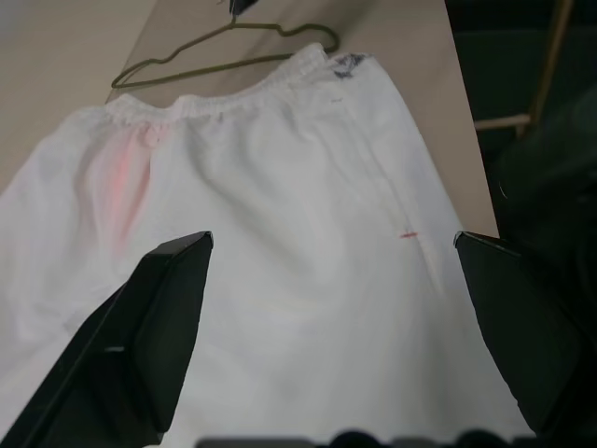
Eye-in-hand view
Prompt: In this picture, how far from the camera is pixel (328, 392)?
Response: 18.2 cm

Prompt: Depth check: which is nearer the camera, pixel (416, 278) or pixel (434, 123)?
Response: Pixel (416, 278)

Prompt: pixel (329, 212) or pixel (161, 81) nearer to camera
Response: Pixel (329, 212)

Prompt: How far is it from pixel (416, 278) over to pixel (86, 223)?
Response: 26.6 cm

Prompt: Ranking pixel (61, 153) and pixel (86, 223) by distance from the camera, which comes out farther?
Response: Pixel (61, 153)

Prompt: If you stretched a string from pixel (61, 153) straight to pixel (161, 81), how long would it be?
Response: 13.6 cm

Prompt: Estimate the distance that separates pixel (434, 123) and pixel (328, 392).
Response: 18.7 cm

